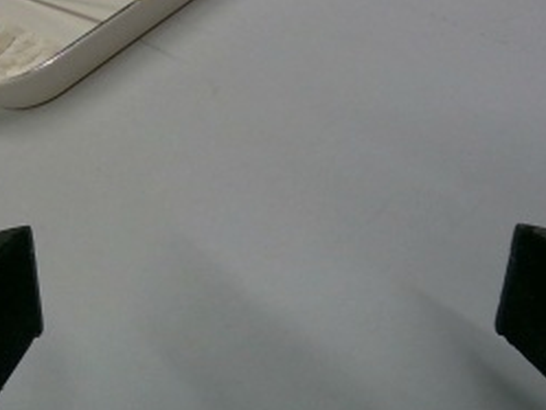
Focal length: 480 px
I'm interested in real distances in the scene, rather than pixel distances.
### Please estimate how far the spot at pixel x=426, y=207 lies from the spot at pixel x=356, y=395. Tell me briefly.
approx 5.6cm

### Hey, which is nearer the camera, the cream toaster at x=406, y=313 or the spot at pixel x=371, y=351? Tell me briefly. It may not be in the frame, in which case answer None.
None

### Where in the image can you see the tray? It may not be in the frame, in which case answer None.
x=121, y=38

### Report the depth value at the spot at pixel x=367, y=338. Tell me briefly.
About 11.6cm from the camera.

